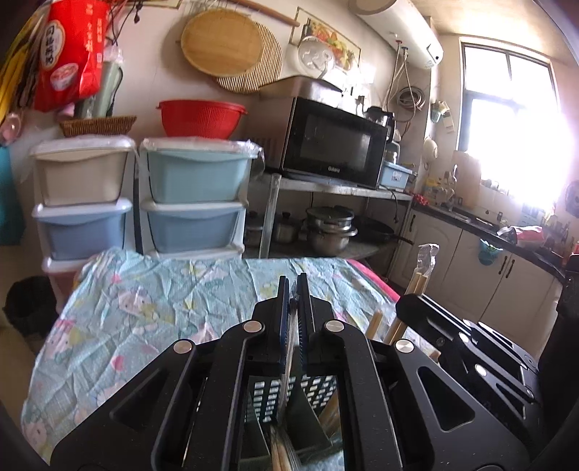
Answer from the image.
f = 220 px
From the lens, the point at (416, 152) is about 152.1 cm away.
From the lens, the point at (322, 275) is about 57.7 cm away.
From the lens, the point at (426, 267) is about 11.5 cm away.
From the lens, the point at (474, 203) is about 139.4 cm away.
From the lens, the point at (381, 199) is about 157.1 cm away.
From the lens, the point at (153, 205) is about 51.5 cm away.
